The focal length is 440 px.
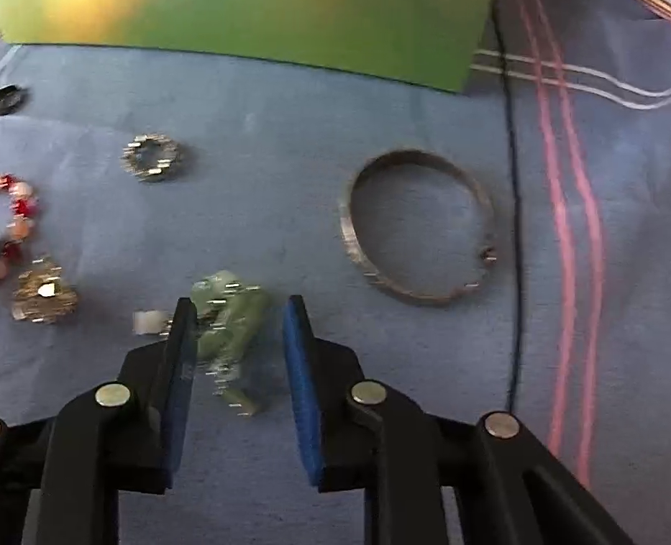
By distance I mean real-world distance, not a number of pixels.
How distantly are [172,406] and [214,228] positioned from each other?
9.1cm

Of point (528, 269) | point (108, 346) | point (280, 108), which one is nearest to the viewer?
point (108, 346)

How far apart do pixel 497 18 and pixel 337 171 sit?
153mm

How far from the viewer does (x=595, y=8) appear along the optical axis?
225 mm

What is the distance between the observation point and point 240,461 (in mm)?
129

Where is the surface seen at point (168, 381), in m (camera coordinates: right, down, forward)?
(-0.032, 0.023, 0.082)

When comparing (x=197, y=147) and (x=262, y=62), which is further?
(x=262, y=62)

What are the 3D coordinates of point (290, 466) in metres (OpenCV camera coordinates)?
(-0.011, 0.061, 0.129)

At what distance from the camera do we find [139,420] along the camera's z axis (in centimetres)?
7.2

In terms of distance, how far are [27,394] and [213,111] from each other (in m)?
0.14

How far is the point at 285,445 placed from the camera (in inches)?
5.18

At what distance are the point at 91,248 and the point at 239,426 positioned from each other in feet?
0.29

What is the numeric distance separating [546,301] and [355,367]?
95 mm

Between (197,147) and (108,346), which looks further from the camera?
(197,147)

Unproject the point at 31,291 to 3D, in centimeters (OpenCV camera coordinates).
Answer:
(-10.3, 1.0, 12.7)

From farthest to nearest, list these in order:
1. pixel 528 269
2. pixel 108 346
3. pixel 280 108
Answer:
1. pixel 280 108
2. pixel 528 269
3. pixel 108 346

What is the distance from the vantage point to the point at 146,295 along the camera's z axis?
0.15 meters

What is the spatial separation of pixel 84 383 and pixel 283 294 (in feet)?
0.25

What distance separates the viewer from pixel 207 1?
16.2cm

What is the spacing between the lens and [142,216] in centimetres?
15.8

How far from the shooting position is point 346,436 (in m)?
0.08

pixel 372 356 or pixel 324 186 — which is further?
pixel 324 186

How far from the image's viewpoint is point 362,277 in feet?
0.51
